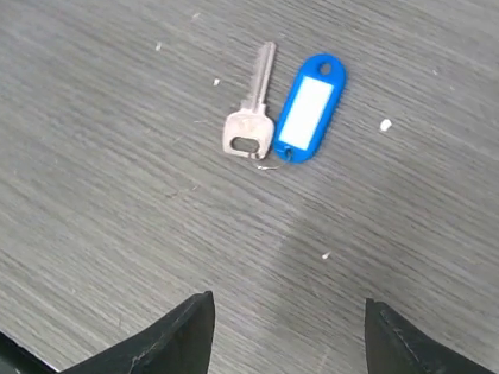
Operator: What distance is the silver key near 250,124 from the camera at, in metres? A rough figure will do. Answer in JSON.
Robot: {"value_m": 0.21}
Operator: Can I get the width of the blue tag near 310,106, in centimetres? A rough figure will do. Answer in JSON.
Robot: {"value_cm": 2}
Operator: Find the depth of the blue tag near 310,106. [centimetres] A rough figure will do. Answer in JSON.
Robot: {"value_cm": 20}
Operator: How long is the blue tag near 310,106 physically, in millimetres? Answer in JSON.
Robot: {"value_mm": 48}
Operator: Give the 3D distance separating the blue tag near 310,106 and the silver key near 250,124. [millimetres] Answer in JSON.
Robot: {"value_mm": 29}
